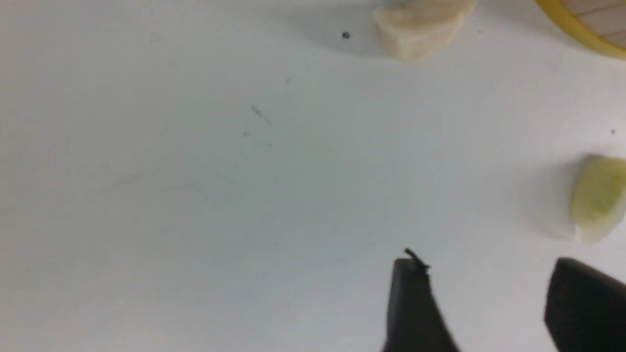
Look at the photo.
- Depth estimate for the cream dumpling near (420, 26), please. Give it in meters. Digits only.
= 0.249
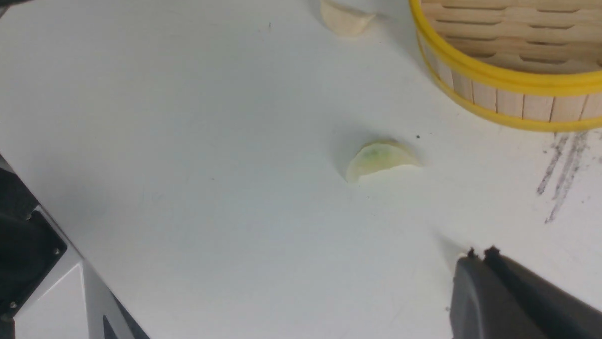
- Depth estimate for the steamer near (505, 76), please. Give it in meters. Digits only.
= 0.303
